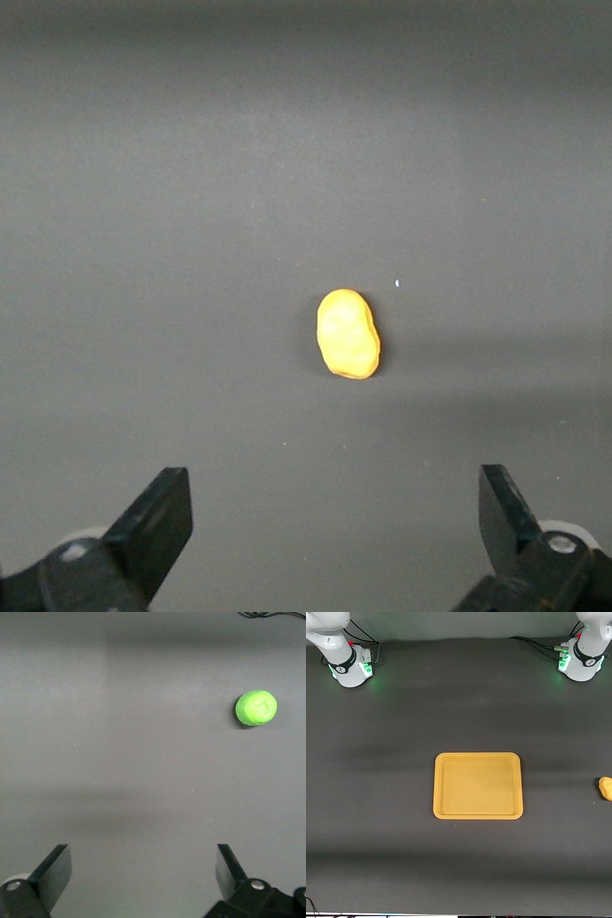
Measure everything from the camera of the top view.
<question>Estimate how much forward motion is left before the fingertips draw level with the potato at 350,334. A rough figure will do.</question>
<answer>320 mm</answer>
<question>In image space from the wrist cam, does the gripper go up or down toward the potato at 350,334?</question>
<answer>up</answer>
